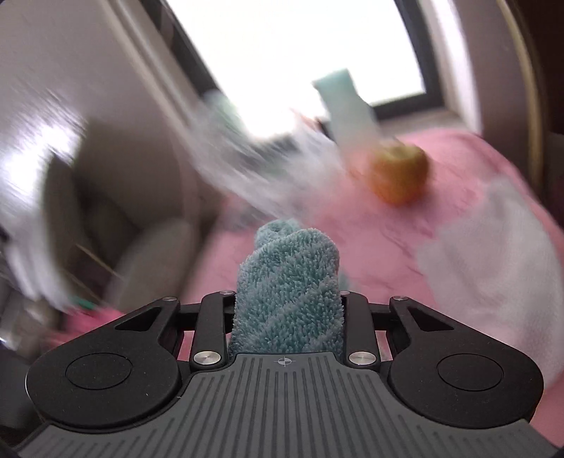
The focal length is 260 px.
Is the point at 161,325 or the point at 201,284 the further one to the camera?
the point at 201,284

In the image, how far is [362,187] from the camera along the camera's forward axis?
0.360m

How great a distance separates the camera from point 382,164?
28.5cm

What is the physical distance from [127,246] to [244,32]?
0.604m

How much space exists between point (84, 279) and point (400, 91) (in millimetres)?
825

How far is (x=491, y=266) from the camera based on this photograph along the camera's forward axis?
18.3cm

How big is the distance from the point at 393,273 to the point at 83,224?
684mm

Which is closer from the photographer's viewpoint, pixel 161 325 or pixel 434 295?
pixel 161 325

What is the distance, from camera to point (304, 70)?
471 millimetres

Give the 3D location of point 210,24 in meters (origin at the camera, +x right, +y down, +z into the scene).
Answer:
(-0.159, -0.408, 0.416)

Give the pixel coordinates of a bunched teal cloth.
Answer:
[288,282]

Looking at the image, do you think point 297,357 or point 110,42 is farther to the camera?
point 110,42

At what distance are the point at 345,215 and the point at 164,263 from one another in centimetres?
32.4

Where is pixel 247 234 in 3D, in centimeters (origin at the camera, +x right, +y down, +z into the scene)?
(-6.2, 2.0, 41.1)

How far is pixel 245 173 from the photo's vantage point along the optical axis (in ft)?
1.139

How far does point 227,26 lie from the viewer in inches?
16.49

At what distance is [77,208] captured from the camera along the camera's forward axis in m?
0.514

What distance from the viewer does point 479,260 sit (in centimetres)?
19.5
